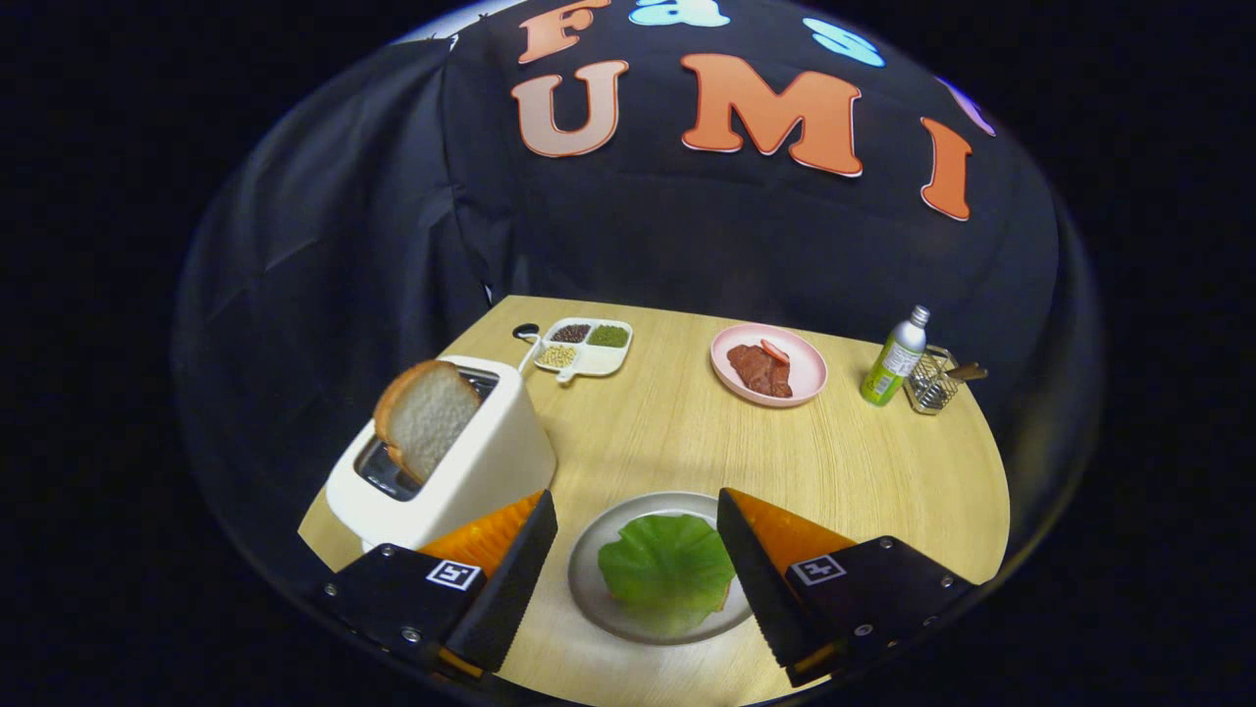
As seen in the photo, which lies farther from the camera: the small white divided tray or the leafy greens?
small white divided tray

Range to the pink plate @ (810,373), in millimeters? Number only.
485

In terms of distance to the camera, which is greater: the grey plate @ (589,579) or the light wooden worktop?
light wooden worktop

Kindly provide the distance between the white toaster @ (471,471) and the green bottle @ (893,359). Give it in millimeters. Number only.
540

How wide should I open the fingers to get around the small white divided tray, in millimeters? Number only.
166

